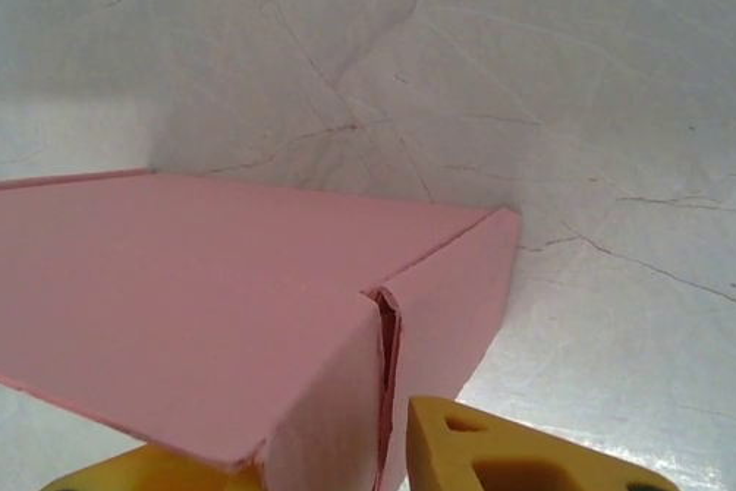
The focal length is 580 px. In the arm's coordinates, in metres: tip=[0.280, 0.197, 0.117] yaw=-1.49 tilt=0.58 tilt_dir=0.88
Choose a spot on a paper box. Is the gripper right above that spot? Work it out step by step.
Paper box: pixel (236, 324)
Where the gripper would land: (348, 430)
Offset right in the image: about -0.017 m
Offset up in the image: about 0.016 m
Image right, in the arm's axes = (cos(yaw), sin(yaw)) = (cos(-1.49), sin(-1.49)) = (0.081, -0.997)
Image up, in the arm's axes = (-sin(yaw), cos(yaw)) = (0.997, 0.081)
Move = offset right * image right + offset up * image up = -0.017 * (0.081, -0.997) + 0.016 * (0.997, 0.081) = (0.015, 0.018) m
Target = tip + move = (0.280, 0.197) + (0.015, 0.018) = (0.295, 0.215) m
Length of the move = sqrt(0.015^2 + 0.018^2) = 0.023 m
Lined up (within 0.02 m)? 0.023 >= 0.02, so no
